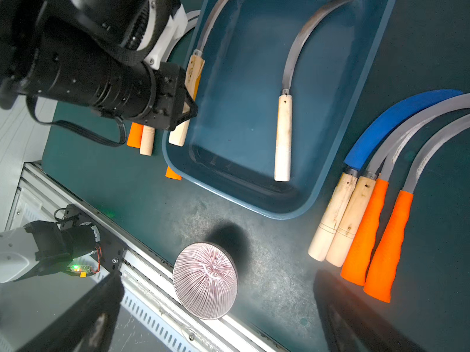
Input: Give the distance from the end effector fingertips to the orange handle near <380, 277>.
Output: Around 12 inches
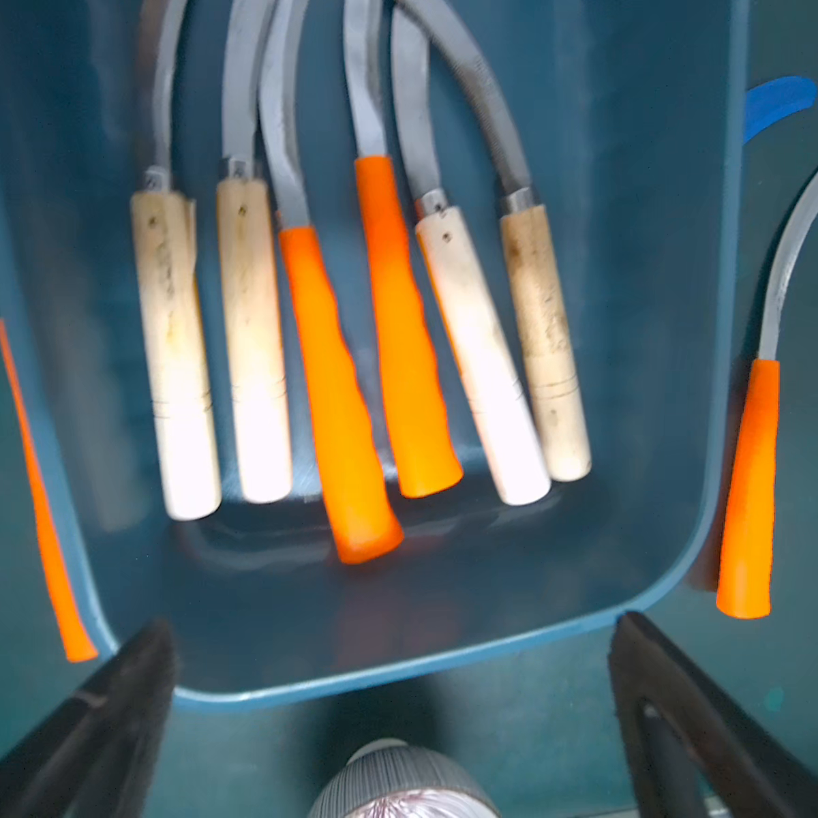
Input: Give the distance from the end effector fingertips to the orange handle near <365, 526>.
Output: Around 5 inches
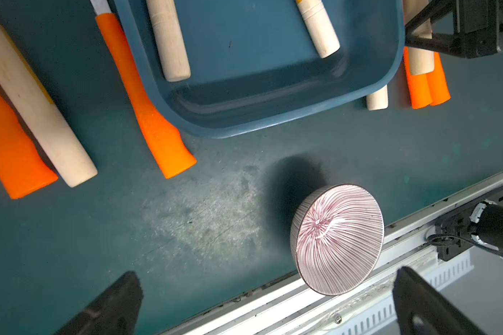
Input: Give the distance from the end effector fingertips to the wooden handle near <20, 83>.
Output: Around 9 inches
